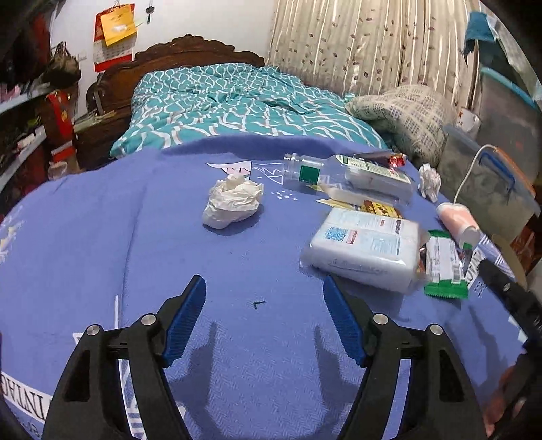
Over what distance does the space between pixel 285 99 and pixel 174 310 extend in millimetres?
1079

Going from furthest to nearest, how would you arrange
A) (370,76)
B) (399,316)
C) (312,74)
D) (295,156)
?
(312,74)
(370,76)
(295,156)
(399,316)

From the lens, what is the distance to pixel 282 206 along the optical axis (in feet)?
0.880

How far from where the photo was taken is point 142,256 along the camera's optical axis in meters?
0.178

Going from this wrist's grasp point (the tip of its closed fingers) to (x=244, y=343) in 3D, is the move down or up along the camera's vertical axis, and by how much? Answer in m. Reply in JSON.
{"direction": "down", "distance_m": 0.048}

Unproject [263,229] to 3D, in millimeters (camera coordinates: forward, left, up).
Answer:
(230, 3, -2)

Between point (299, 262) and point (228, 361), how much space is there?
0.112 m

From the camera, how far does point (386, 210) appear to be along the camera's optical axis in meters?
0.244

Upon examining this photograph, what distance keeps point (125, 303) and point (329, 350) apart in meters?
0.169

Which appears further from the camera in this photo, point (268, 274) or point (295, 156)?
point (295, 156)

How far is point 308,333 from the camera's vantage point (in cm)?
14.2

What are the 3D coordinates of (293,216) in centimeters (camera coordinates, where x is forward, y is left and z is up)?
(25.4, -3.3, 1.4)

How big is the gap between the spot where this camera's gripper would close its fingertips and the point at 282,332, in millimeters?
47

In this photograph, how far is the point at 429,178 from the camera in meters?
0.334

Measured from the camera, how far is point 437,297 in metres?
0.167

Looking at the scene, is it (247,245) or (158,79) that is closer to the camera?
(247,245)

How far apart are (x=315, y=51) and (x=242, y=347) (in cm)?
200.6

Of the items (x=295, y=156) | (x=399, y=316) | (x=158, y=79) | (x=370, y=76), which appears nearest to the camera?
(x=399, y=316)

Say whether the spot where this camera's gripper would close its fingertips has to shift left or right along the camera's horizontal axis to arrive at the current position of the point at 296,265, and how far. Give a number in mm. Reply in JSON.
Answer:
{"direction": "right", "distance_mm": 29}

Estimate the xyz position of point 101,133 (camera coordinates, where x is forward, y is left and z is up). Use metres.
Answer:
(1.050, 1.213, 0.696)

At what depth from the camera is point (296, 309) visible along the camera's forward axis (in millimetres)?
159

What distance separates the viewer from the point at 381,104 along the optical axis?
564mm

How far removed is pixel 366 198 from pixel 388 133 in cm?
57.2

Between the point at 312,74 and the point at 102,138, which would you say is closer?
the point at 102,138

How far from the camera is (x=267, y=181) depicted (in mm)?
320

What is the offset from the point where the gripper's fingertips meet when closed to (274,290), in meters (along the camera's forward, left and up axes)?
(0.040, -0.007, -0.018)

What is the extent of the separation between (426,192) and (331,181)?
235mm
